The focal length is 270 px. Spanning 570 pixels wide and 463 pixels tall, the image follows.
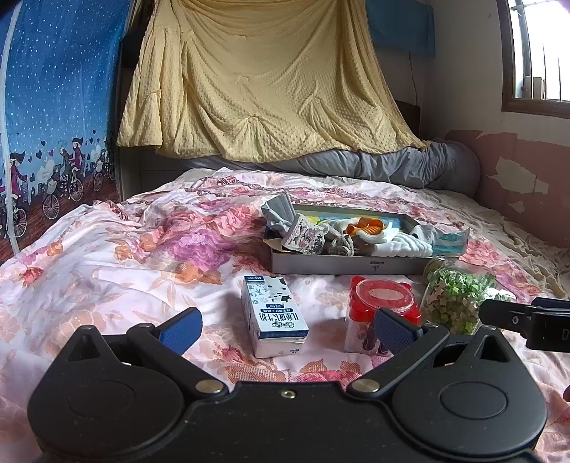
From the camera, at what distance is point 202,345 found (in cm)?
24.1

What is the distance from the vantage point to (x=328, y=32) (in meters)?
1.38

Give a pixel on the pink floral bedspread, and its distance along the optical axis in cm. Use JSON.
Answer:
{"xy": [106, 256], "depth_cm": 28.1}

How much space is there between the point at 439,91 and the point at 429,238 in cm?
173.6

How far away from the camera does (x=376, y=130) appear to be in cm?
121.0

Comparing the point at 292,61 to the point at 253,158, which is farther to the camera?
the point at 292,61

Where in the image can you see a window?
(541, 53)

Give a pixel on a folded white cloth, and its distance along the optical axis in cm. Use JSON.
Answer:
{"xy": [395, 245], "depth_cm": 40.0}

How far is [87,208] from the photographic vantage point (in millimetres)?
435

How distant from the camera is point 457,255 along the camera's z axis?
39.2 centimetres

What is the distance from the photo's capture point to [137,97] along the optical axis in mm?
1009

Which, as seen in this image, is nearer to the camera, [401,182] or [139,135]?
[139,135]

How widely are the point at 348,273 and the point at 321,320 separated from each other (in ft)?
0.41

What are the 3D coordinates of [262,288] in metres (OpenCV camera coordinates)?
(-0.031, 0.052, 0.319)

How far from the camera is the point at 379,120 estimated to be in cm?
122.9

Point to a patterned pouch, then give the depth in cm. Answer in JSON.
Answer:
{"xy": [303, 236], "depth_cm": 40.8}

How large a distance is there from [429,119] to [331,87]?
0.86m

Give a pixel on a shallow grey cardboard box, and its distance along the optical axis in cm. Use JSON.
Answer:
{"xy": [341, 264], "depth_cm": 41.4}

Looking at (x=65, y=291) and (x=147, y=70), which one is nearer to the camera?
(x=65, y=291)

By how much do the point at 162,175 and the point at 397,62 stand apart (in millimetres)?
1890

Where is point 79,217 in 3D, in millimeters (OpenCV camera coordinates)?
(-406, -55, 401)

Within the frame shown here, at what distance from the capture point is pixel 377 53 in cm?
158.0
